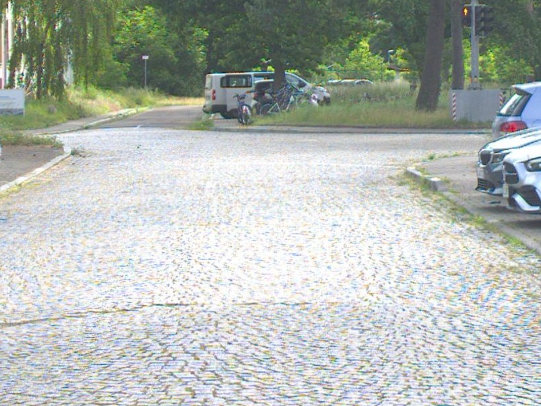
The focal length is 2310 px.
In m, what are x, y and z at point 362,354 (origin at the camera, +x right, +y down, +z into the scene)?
(0.51, 0.83, 12.80)

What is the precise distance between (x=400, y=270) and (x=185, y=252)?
2.34 m

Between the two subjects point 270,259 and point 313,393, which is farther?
point 270,259

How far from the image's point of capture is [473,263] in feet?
62.4

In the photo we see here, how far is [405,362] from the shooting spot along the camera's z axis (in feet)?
40.4

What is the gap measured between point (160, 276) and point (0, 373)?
18.0 ft

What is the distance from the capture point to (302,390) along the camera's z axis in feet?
36.3

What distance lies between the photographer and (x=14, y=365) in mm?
12238

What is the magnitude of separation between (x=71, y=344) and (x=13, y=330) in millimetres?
1194

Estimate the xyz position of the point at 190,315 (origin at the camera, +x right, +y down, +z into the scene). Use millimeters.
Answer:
(-508, 707, 14628)

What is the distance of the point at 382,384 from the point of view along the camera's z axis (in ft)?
37.4

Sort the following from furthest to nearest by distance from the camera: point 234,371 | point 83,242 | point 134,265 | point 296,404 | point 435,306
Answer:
1. point 83,242
2. point 134,265
3. point 435,306
4. point 234,371
5. point 296,404

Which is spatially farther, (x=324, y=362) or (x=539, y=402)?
(x=324, y=362)

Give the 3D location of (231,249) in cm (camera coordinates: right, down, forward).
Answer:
(-34, 40, 2003)

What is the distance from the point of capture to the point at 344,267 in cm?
1844

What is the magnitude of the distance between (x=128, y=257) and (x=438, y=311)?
4738 millimetres

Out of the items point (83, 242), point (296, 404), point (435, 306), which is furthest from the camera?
point (83, 242)

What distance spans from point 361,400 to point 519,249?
10775 mm

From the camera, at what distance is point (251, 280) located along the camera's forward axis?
17.2m

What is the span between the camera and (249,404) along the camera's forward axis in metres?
10.6

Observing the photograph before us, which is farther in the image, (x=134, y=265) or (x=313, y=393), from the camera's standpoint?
(x=134, y=265)

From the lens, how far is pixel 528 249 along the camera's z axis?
21.1 m

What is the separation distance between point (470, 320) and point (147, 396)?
400 cm
